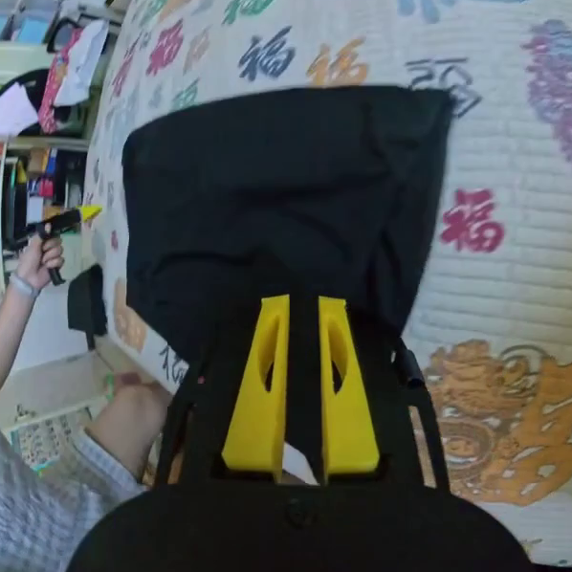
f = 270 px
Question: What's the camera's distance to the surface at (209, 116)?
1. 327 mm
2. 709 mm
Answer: 1. 327 mm

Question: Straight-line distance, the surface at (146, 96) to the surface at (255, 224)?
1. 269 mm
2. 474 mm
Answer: 2. 474 mm

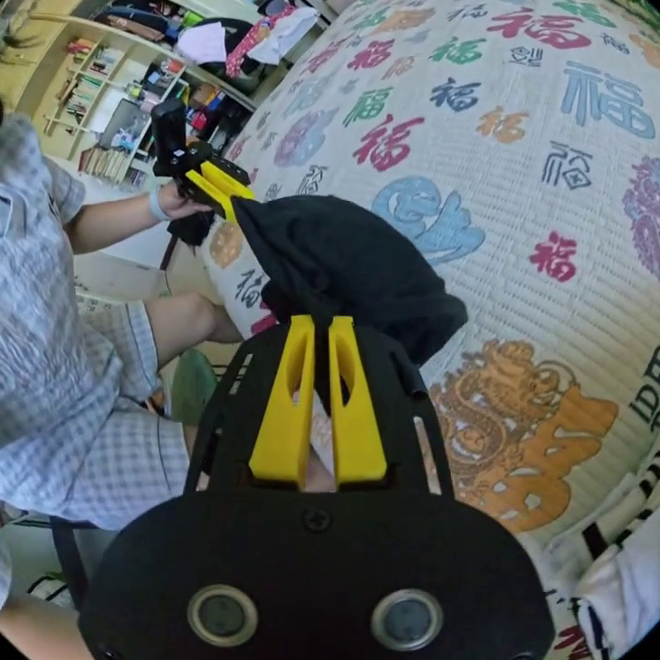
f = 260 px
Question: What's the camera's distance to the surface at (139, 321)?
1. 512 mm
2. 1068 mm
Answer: 1. 512 mm

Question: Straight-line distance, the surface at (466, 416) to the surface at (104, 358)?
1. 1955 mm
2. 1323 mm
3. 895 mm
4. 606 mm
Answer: 4. 606 mm

